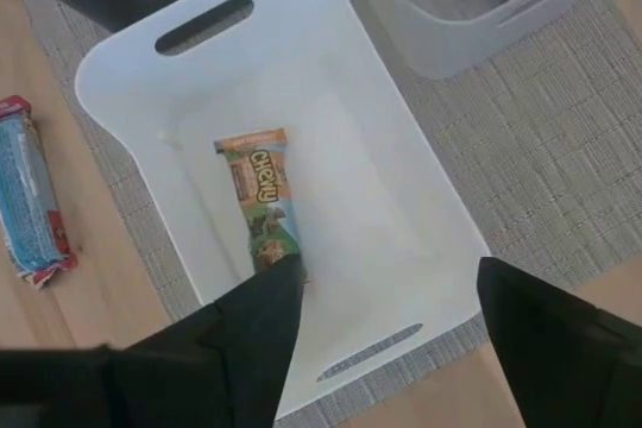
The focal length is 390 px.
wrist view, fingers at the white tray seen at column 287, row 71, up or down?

Should be up.

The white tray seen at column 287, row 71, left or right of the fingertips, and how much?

It's 5.7cm left.

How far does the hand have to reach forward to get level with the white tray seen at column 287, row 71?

18.1cm in the pointing direction.

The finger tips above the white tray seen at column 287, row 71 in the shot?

No.

